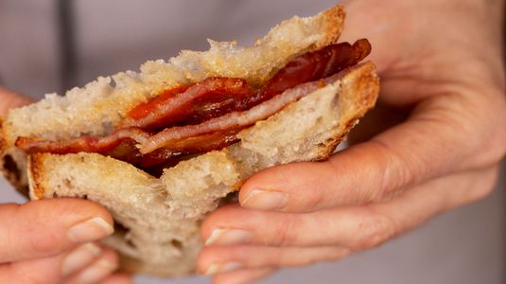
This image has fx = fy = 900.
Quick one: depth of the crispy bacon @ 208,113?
282 millimeters
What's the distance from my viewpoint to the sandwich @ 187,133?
274 millimeters
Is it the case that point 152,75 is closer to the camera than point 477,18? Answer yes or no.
yes
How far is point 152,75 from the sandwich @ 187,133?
21 millimeters
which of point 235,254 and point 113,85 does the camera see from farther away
point 235,254
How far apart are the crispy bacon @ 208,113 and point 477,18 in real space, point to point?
126 millimeters
